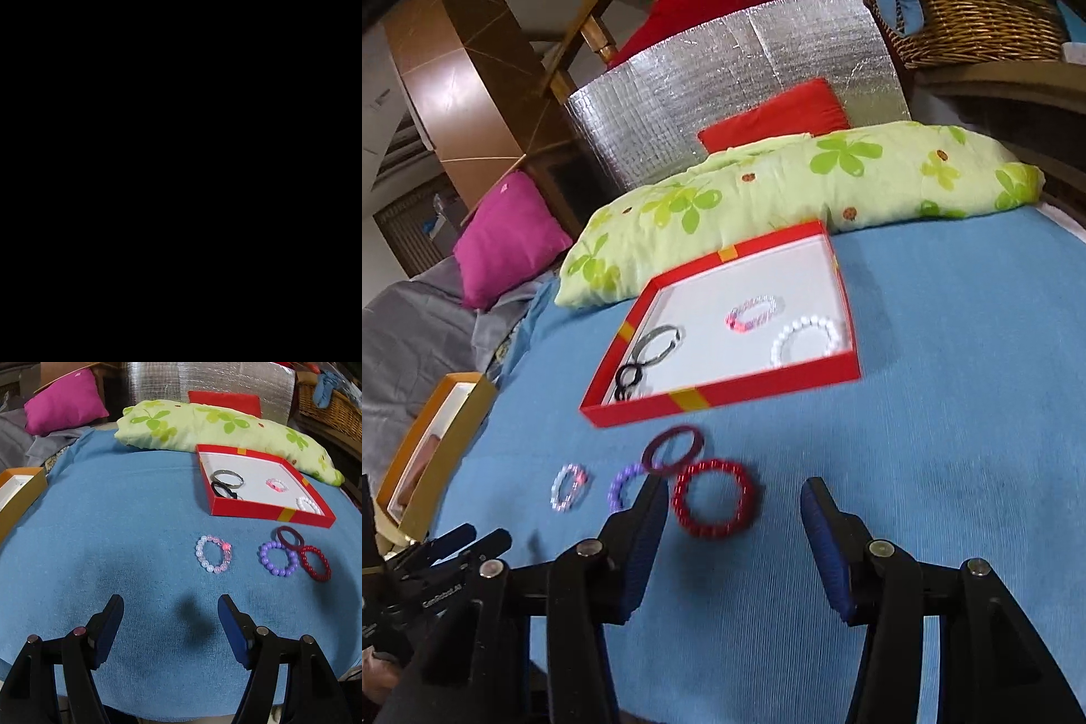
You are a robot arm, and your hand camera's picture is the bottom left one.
Prompt: Camera-to-green floral pillow at (211, 426) range, in cm?
Response: approximately 37.8 centimetres

Prompt: Which one is deeper in the image, pixel (201, 497) or the red box at (253, 514)?
Response: pixel (201, 497)

Prompt: How far away does pixel (274, 494) sit from the point where this was shot, in cm?
Response: approximately 29.7 centimetres

Prompt: What's the straight distance from the red box at (253, 514) over to the green floral pillow at (211, 426), in cm?
Response: approximately 30.4 centimetres

Prompt: Say which is nearer to the lens: pixel (201, 621) or pixel (165, 424).
Response: pixel (201, 621)

